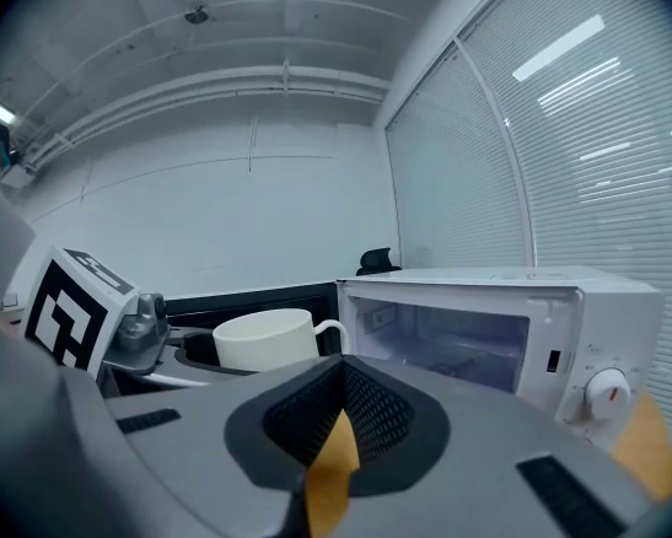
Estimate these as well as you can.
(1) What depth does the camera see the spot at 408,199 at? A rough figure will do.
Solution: Its depth is about 60 in.
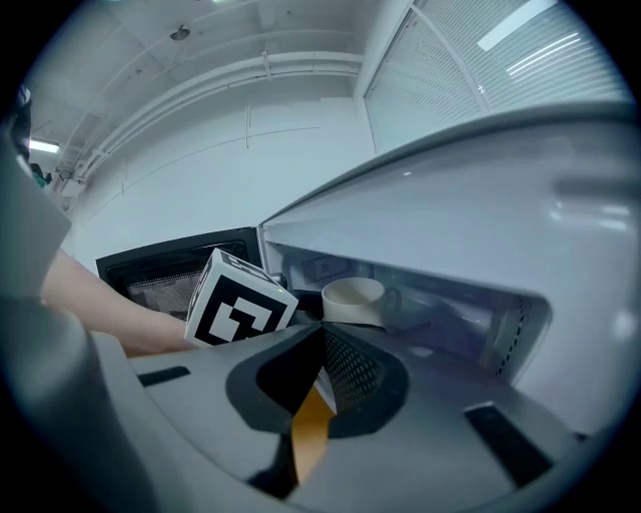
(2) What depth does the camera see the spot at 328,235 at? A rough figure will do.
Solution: Its depth is about 3 in.
